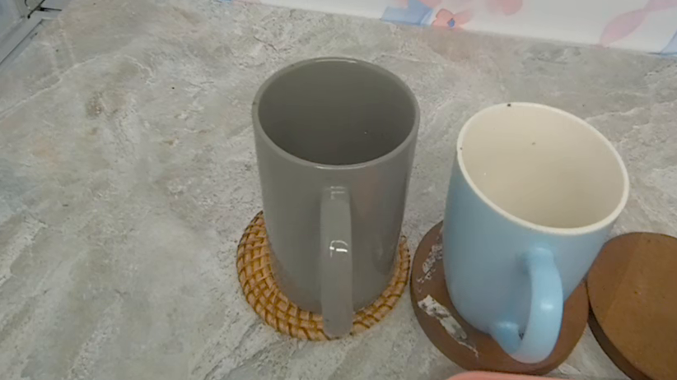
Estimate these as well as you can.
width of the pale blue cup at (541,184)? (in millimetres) About 71 mm.
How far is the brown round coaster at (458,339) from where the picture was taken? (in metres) About 0.311 m.
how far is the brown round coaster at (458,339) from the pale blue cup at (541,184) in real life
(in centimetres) About 9.3 cm.
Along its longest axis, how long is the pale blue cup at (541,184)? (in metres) About 0.117 m.
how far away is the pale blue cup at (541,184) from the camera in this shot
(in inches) About 12.3 in.
